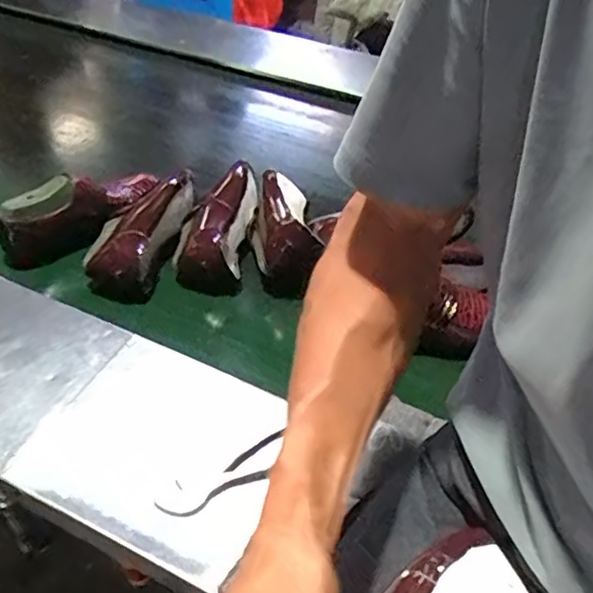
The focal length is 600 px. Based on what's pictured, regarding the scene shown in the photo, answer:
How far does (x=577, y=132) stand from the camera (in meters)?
0.257

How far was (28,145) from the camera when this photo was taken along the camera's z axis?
1.361m

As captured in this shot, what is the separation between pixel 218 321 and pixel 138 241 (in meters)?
0.159

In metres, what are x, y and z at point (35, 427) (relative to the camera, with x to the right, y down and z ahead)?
(-0.285, 0.143, 0.655)

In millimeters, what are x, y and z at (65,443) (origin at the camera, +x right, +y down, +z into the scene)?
(-246, 157, 640)

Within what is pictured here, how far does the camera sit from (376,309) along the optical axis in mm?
397

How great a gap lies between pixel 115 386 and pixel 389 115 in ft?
1.602

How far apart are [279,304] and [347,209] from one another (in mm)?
418

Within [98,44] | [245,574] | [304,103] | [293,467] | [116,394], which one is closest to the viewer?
[245,574]

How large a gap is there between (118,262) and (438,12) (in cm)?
63.2

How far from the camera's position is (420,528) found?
0.410 meters

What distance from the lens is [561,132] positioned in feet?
0.864

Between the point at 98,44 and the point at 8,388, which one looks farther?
the point at 98,44

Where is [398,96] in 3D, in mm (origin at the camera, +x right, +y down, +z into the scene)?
(58, -113, 337)

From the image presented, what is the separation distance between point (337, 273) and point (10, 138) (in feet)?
3.725

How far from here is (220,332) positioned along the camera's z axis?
822 mm

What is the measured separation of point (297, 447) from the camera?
0.351 metres

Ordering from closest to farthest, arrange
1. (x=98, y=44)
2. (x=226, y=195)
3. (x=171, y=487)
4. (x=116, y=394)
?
(x=171, y=487) → (x=116, y=394) → (x=226, y=195) → (x=98, y=44)

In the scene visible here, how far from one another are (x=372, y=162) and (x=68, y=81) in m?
1.394

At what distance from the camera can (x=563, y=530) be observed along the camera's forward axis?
0.329 meters

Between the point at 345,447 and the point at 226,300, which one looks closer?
the point at 345,447

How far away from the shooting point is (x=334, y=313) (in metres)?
0.402
